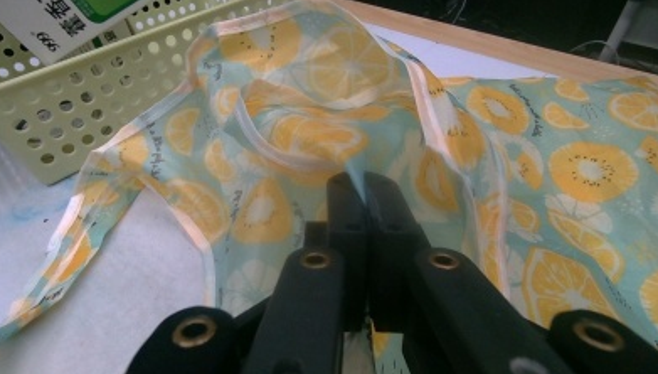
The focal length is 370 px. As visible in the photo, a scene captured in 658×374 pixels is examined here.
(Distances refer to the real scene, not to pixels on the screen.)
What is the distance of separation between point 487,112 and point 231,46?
190 millimetres

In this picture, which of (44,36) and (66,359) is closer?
(66,359)

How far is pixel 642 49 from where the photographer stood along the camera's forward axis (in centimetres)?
134.6

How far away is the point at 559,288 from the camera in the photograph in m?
0.189

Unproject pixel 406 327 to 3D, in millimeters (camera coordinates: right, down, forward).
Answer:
(16, 30, 77)

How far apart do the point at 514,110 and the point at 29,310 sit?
0.336 meters

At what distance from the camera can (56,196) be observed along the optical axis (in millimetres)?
269

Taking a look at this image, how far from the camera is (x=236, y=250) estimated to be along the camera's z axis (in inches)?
8.03

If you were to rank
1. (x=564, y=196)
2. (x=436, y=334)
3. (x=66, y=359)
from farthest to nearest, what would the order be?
(x=564, y=196), (x=66, y=359), (x=436, y=334)

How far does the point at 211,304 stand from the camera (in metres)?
0.196

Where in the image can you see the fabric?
[310,117]

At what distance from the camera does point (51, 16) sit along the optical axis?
0.268m

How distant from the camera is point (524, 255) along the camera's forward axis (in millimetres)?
203

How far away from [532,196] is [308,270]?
0.685 feet

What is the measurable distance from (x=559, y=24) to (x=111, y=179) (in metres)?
1.789

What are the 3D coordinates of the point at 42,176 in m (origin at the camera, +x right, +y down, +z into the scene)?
(-0.211, -0.008, 0.267)

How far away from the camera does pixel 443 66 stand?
36.3cm

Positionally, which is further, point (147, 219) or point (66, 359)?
point (147, 219)
